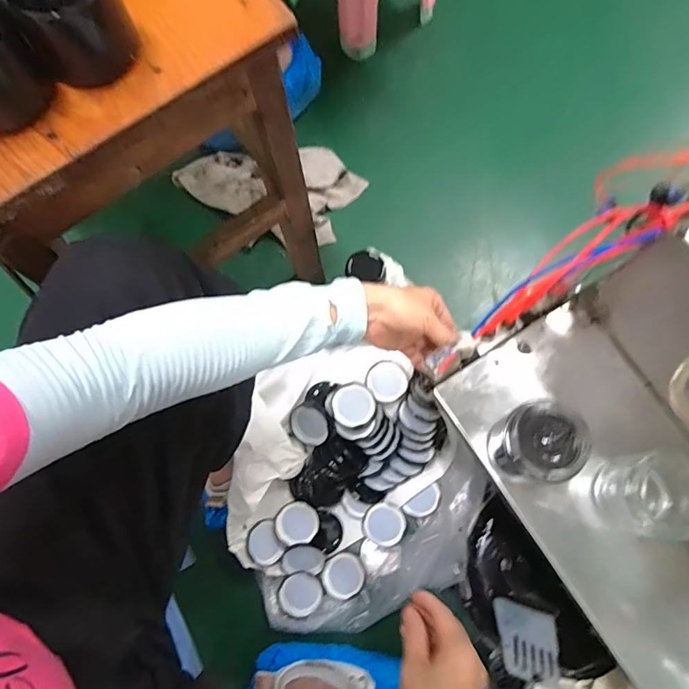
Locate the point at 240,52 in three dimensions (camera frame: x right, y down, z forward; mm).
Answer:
(-74, -208, 355)

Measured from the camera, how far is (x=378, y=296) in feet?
1.336

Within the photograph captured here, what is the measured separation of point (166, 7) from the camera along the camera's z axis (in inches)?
14.57

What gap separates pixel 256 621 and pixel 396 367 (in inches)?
16.59

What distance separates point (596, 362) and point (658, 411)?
69 mm

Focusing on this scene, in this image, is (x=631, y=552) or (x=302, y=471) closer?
(x=631, y=552)

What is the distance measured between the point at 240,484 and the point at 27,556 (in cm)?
24.7

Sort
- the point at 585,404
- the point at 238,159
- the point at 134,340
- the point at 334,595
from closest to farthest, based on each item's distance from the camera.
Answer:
the point at 134,340 < the point at 585,404 < the point at 334,595 < the point at 238,159

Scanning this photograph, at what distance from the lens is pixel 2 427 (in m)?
0.218

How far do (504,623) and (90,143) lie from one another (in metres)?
0.690

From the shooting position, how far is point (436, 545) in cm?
60.3

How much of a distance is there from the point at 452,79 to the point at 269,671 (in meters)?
1.086

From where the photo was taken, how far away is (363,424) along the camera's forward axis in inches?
25.55

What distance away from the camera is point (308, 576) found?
64.4 cm

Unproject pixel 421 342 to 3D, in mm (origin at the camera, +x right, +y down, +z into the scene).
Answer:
(82, 1, 484)

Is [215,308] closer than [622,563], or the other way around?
[215,308]

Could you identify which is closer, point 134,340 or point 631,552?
point 134,340

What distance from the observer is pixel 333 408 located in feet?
2.175

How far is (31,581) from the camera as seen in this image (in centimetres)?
35.6

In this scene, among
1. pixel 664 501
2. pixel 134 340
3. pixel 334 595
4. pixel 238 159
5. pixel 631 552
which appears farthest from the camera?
pixel 238 159

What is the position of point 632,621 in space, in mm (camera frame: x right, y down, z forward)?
(327, 315, 483)

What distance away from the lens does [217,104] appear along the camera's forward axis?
0.394 meters

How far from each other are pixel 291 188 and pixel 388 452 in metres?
0.372
